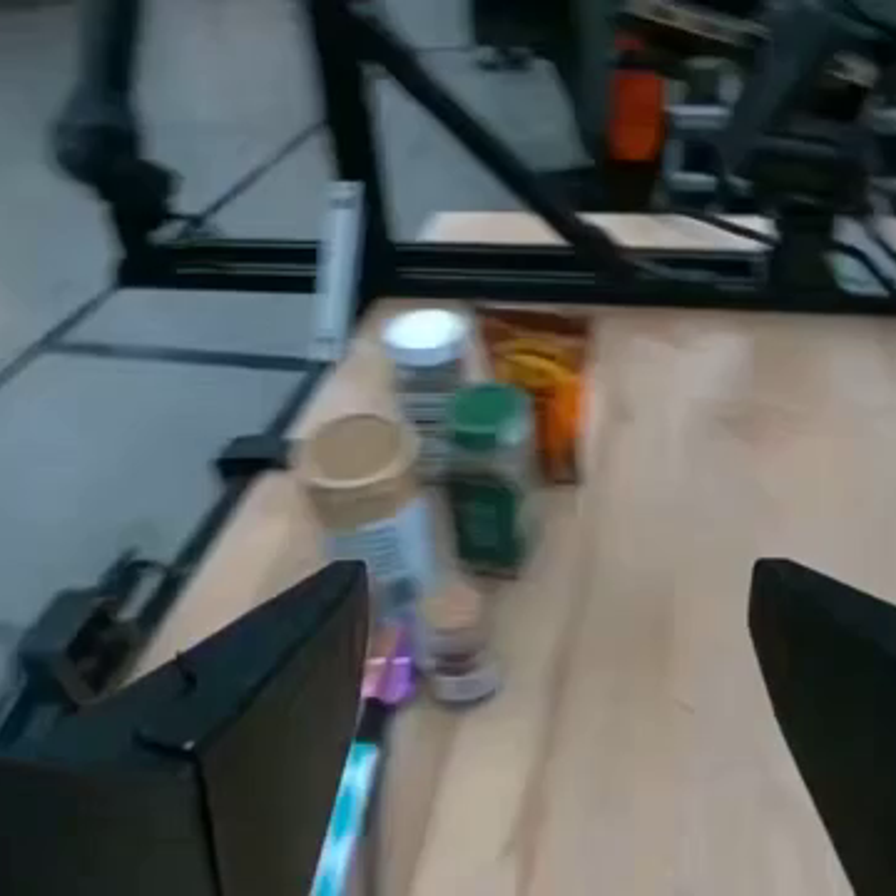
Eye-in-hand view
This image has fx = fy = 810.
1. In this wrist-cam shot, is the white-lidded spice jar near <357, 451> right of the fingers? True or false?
false
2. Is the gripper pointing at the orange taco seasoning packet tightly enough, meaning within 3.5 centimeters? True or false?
false
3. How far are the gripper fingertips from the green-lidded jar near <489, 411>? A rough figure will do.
approx 30 centimeters
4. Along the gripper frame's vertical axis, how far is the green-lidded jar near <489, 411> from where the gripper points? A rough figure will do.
The gripper's vertical error to the green-lidded jar near <489, 411>, expressed in its own frame, is 7 centimeters down.
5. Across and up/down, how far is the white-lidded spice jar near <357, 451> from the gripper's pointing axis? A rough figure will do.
It's 7 centimeters to the left and 8 centimeters down in the gripper's frame.
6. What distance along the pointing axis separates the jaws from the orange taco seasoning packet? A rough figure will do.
Around 36 centimeters to go.
